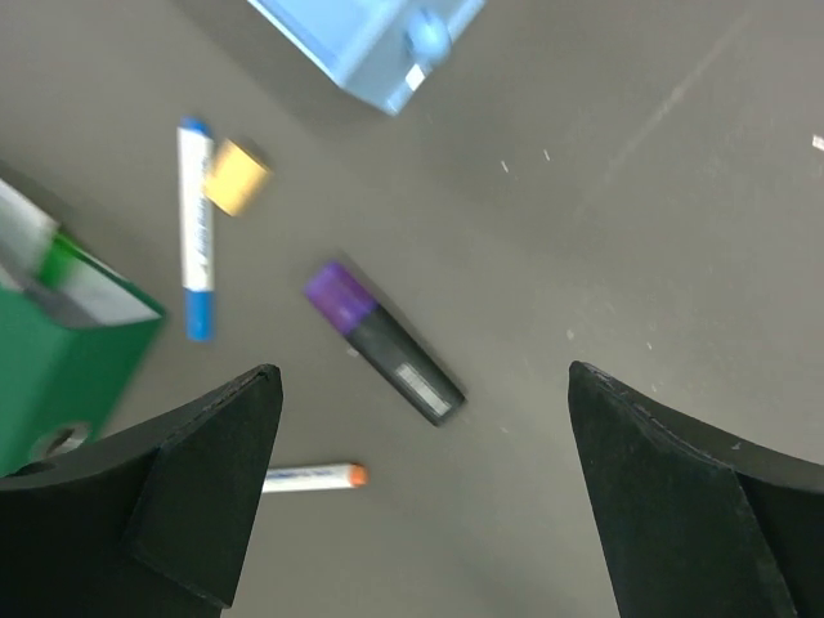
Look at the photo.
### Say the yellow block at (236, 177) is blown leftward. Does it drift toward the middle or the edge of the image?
the edge

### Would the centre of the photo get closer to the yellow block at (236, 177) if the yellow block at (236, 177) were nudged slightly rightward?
yes

